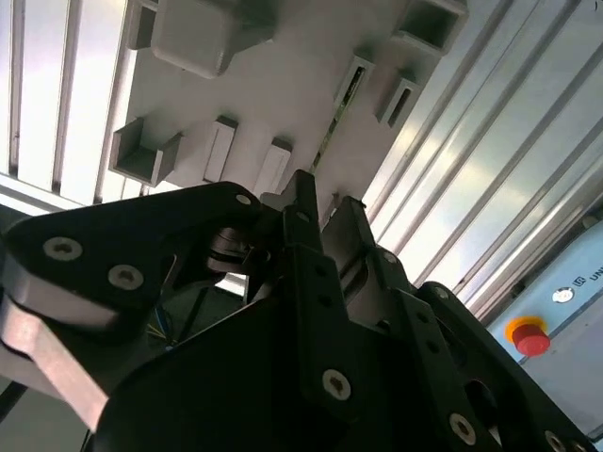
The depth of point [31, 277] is 0.065 m.
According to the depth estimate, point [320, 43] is 0.265 m from the camera.
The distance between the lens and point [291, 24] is 0.260 m.
